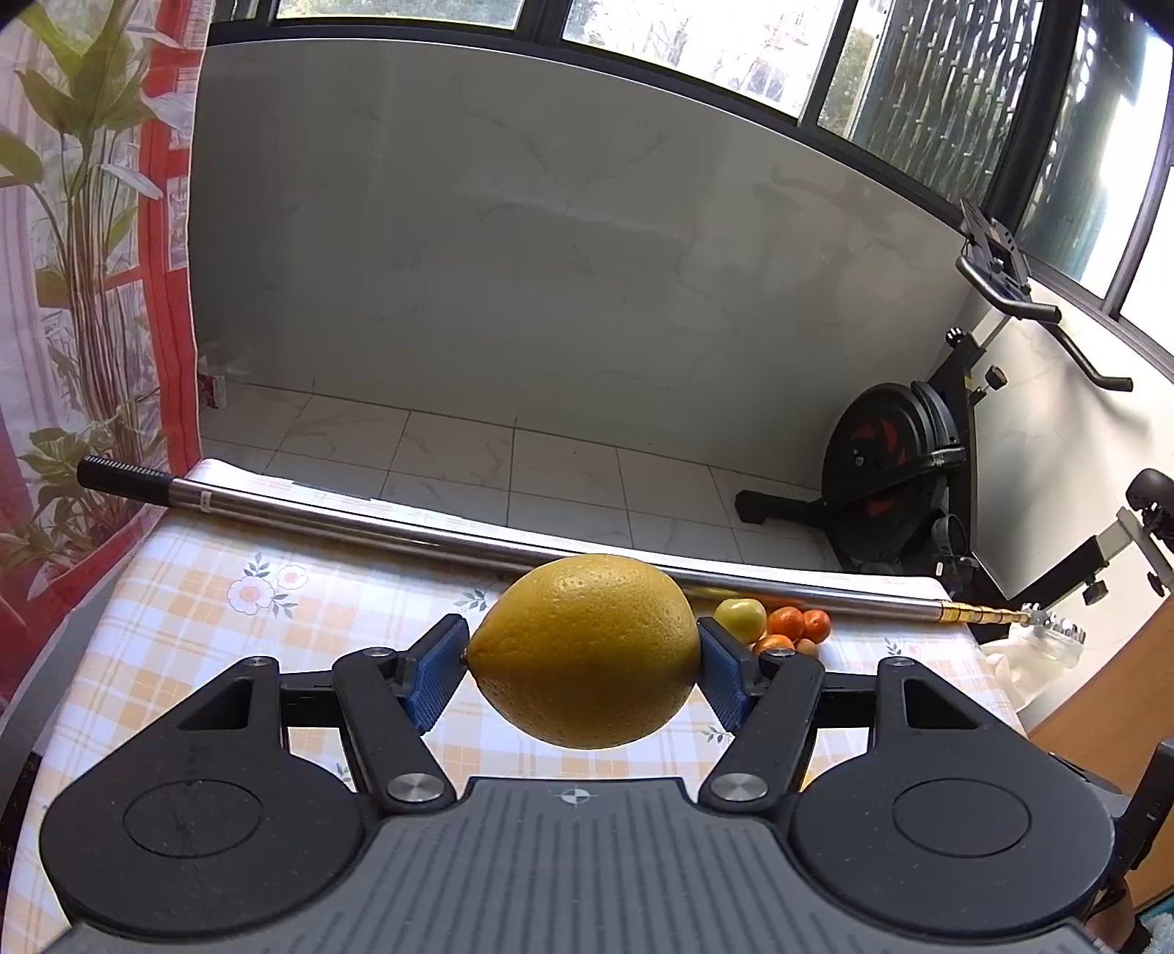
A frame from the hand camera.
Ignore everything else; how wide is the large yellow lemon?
about 5.4cm
